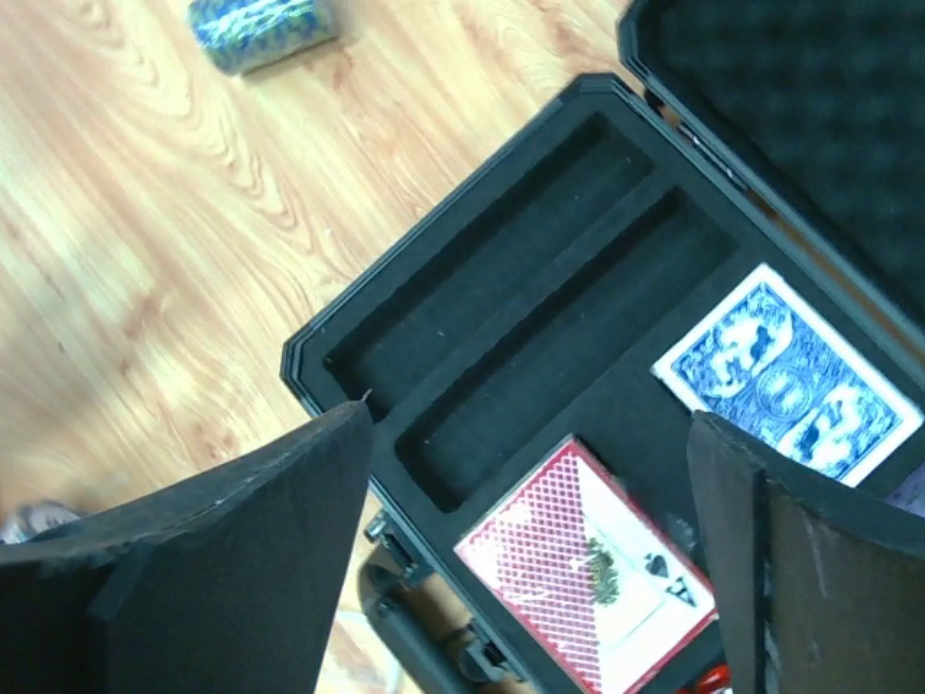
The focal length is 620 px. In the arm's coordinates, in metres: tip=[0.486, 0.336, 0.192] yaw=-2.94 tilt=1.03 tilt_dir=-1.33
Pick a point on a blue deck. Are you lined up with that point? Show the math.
Blue deck: at (788, 376)
Spot straight below the gripper: (564, 427)
Offset right in the image ≈ 0.093 m
Offset up in the image ≈ 0.020 m
Image right, in the arm's axes = (cos(yaw), sin(yaw)) = (cos(-2.94), sin(-2.94)) = (-0.980, -0.200)
Image up, in the arm's axes = (-sin(yaw), cos(yaw)) = (0.200, -0.980)
Move = offset right × image right + offset up × image up = 0.093 × (-0.980, -0.200) + 0.020 × (0.200, -0.980) = (-0.087, -0.038) m
Target = tip + move = (0.486, 0.336) + (-0.087, -0.038) = (0.399, 0.298) m
Distance to move = √((-0.087)² + (-0.038)²) = 0.095 m
Lined up (within 0.02 m)? 0.095 ≥ 0.02, so no
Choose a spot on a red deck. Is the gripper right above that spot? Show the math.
Red deck: at (590, 564)
Spot straight below the gripper: (564, 427)
Offset right in the image ≈ 0.010 m
Offset up in the image ≈ -0.054 m
Image right, in the arm's axes = (cos(yaw), sin(yaw)) = (cos(-2.94), sin(-2.94)) = (-0.980, -0.200)
Image up, in the arm's axes = (-sin(yaw), cos(yaw)) = (0.200, -0.980)
Move = offset right × image right + offset up × image up = 0.010 × (-0.980, -0.200) + (-0.054) × (0.200, -0.980) = (-0.021, 0.051) m
Target = tip + move = (0.486, 0.336) + (-0.021, 0.051) = (0.465, 0.387) m
Distance to move = √((-0.021)² + 0.051²) = 0.055 m
Lined up (within 0.02 m)? 0.055 ≥ 0.02, so no
